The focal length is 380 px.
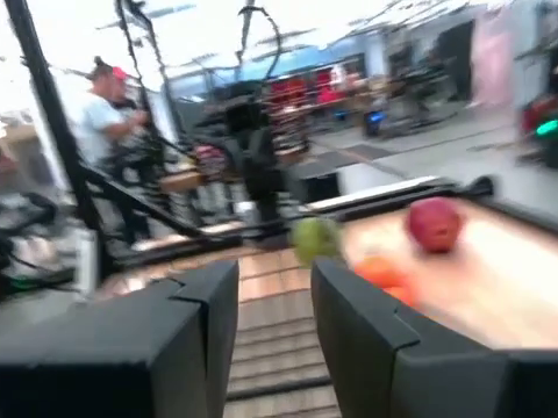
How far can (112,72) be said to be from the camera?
2.181m

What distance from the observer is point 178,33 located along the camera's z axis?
8.599ft

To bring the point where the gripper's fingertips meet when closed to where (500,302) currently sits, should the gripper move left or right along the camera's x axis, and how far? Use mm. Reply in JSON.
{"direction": "right", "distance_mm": 241}

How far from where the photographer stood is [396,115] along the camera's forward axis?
13.754 feet

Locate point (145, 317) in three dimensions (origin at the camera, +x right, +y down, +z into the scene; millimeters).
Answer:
(-21, 17, 59)

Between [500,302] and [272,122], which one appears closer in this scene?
[500,302]

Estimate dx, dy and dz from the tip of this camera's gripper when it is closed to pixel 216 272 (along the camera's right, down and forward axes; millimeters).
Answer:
(-15, -4, -19)

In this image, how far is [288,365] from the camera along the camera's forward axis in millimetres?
400

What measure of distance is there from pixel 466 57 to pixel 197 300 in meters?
4.574

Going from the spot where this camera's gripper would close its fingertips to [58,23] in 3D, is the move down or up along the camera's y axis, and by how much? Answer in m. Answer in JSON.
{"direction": "up", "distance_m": 1.232}

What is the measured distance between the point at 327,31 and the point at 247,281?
361.4 cm

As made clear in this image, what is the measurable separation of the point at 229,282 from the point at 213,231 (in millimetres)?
691

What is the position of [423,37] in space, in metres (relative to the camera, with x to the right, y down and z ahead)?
(1.433, -1.715, 3.916)

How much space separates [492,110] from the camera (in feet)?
12.927

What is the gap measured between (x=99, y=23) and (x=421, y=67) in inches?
122.56

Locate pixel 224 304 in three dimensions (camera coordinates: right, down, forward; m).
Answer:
(-0.011, 0.019, 0.073)

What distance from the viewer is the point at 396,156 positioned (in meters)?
3.889

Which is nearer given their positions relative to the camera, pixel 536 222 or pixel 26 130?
pixel 536 222

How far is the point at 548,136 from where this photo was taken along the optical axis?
10.161 ft

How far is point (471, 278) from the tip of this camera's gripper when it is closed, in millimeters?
462

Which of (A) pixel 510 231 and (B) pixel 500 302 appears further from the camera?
(A) pixel 510 231

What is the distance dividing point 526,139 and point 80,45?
3482mm

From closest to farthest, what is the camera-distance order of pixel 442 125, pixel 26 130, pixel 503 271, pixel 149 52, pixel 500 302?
pixel 500 302 < pixel 503 271 < pixel 149 52 < pixel 26 130 < pixel 442 125

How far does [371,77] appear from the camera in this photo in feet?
13.310

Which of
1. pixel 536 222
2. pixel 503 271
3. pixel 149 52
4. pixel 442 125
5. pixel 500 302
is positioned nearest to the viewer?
pixel 500 302

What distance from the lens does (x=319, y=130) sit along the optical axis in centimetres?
420.5

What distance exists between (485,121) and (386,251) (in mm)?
3971
